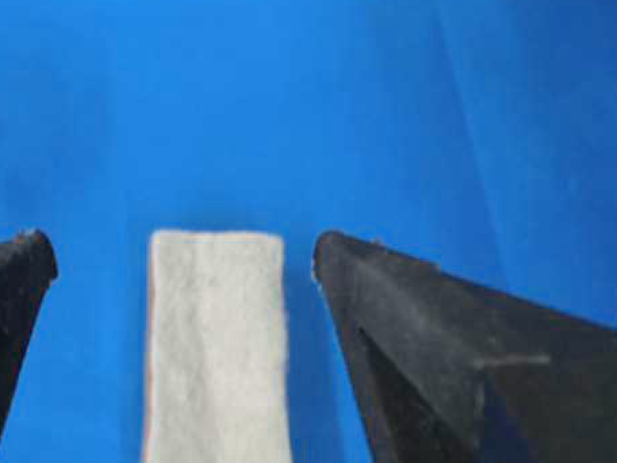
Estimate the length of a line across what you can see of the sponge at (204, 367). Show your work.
True size ≈ 5.5 cm
Endpoints: (144, 367), (287, 367)
Apparent size = 287 − 144 = 143 px
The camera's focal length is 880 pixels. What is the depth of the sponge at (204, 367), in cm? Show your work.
Distance = focal length × true size / apparent size = 880 × 5.5 / 143 = 33.8 cm
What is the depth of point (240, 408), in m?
0.331
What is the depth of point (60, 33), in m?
0.442
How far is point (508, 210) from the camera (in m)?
0.405
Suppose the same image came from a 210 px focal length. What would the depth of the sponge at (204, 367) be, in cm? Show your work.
Distance = focal length × true size / apparent size = 210 × 5.5 / 143 = 8.1 cm
